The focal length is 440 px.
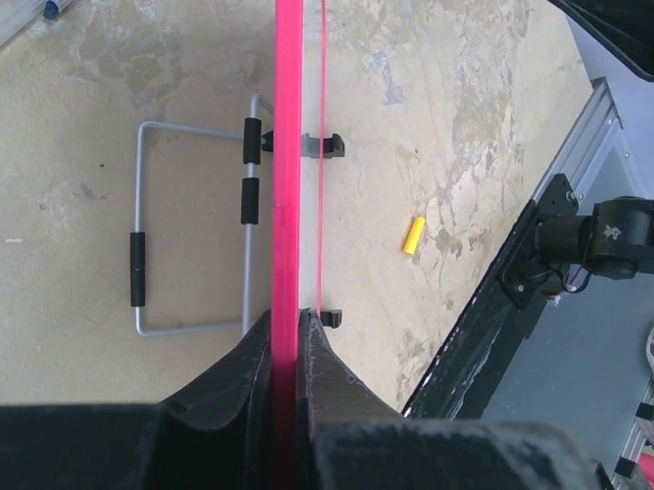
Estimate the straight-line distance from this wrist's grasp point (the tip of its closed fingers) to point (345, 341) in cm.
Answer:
28.7

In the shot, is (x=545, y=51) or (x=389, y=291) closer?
(x=389, y=291)

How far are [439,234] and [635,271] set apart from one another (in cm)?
21.0

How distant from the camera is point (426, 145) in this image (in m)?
0.478

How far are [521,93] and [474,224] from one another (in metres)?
0.194

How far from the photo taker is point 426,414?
1.606 feet

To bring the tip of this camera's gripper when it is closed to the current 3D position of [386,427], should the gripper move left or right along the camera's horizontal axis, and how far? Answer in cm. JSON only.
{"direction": "right", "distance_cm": 1.7}

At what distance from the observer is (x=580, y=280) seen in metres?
0.652

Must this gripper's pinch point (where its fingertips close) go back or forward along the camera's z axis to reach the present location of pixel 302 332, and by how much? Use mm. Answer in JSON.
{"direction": "back", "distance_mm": 29}

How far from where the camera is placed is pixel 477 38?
52.1cm

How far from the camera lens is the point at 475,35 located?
0.519m

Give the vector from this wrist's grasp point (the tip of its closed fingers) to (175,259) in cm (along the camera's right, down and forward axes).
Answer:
(-10.2, -1.4, 17.9)

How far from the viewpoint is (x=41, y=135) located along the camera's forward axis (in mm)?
274

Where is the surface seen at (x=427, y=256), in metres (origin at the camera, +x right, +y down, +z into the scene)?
(0.110, 0.013, 0.486)

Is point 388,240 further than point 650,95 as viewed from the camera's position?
No

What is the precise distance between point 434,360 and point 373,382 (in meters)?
0.094

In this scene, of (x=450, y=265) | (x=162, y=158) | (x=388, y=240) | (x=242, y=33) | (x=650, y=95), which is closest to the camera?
(x=162, y=158)

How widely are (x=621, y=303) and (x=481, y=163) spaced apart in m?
0.430

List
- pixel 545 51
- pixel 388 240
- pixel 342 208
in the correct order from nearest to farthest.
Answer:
pixel 342 208, pixel 388 240, pixel 545 51

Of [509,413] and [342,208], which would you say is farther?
[509,413]

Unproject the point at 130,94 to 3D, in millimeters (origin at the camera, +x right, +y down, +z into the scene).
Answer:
(-139, -106, 304)

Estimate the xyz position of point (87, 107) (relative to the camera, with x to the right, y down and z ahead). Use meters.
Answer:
(-0.161, -0.092, 0.289)

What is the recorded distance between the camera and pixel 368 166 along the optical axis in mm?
432

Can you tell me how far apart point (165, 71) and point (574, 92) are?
1.960 feet

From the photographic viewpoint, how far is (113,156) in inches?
11.78

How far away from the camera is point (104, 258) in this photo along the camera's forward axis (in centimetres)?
29.8

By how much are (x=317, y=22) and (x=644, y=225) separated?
39.5 cm
